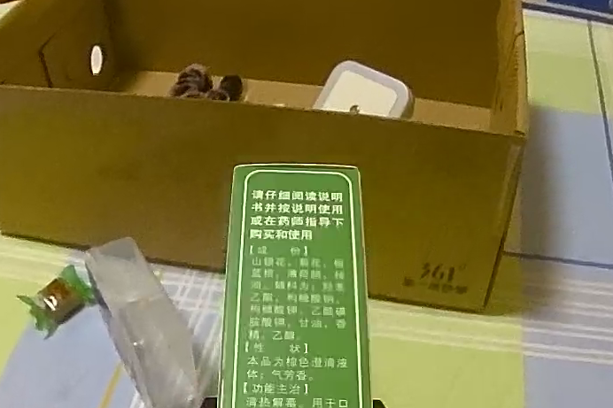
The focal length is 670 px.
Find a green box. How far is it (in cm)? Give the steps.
Location: (293, 351)
Edge pixels: (220, 382), (369, 382)
Apparent span = 369 - 220 = 149 px
Physical span ≈ 2.7 cm
Depth = focal length * physical span / apparent span = 670 * 2.7 / 149 = 12.1 cm
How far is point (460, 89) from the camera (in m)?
0.512
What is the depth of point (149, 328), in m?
0.318
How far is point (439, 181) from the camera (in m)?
0.317
